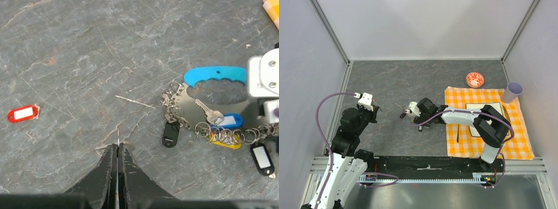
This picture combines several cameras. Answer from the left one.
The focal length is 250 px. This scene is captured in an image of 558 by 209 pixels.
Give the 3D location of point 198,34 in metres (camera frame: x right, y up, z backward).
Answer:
(0.105, 0.126, -0.473)

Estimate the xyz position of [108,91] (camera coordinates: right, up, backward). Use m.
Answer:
(-0.052, 0.021, -0.416)

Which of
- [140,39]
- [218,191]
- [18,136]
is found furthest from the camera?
[140,39]

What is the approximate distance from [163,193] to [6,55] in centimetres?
45.5

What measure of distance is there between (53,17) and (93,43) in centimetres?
10.3

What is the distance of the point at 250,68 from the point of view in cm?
24.1

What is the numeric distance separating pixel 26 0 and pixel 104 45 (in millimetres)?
200

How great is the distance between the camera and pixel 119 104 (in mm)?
406

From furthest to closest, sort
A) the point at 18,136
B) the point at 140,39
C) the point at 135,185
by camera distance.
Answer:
the point at 140,39
the point at 18,136
the point at 135,185

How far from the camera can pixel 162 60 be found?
0.446 metres

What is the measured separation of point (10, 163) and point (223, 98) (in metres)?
0.345

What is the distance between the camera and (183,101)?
1.353 ft

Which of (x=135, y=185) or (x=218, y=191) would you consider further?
(x=218, y=191)

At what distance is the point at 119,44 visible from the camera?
45.9 cm

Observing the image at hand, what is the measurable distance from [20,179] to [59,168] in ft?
0.193

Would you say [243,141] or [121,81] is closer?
[243,141]

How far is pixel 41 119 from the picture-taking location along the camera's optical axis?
1.281 ft

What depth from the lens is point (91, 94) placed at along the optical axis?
41.2 cm

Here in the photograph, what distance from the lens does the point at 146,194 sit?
78 mm

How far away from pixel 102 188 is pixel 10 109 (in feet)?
1.225

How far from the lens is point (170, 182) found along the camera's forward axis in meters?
0.355

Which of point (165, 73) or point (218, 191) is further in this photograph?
point (165, 73)

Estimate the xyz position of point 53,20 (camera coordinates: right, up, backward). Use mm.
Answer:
(-165, 162, -480)
